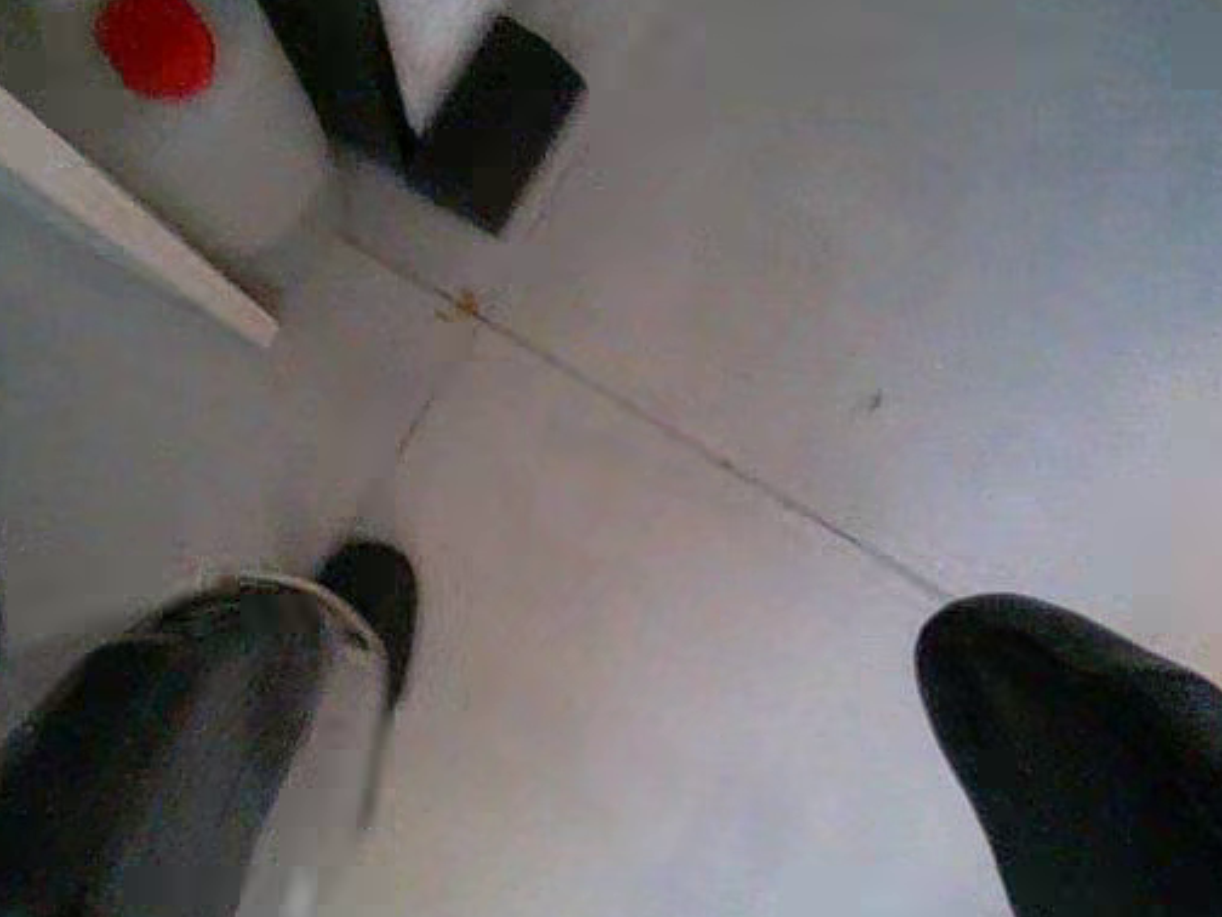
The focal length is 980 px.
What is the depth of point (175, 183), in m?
0.441
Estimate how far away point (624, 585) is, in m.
0.643
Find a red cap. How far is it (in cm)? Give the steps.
Location: (153, 37)
Endpoints: (117, 69), (200, 14)
Size in the image = √((200 - 117)² + (69 - 14)²) = 100 px
Physical size ≈ 4.0 cm
Depth = focal length · physical size / size in the image = 980 · 4.0 / 100 = 39.2 cm
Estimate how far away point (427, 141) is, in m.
0.593
